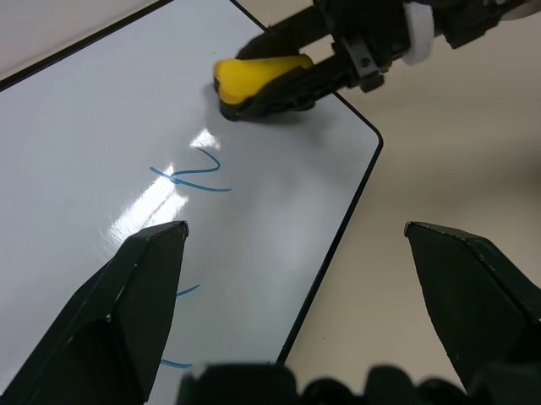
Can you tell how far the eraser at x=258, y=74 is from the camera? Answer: 21.1 cm
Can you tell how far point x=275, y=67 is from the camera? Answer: 21.6 cm
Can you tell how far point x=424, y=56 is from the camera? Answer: 18.6 cm
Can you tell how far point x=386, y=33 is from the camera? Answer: 17.7 cm
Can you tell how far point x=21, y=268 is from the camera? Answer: 14.6 cm
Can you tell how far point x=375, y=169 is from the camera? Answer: 28.4 cm
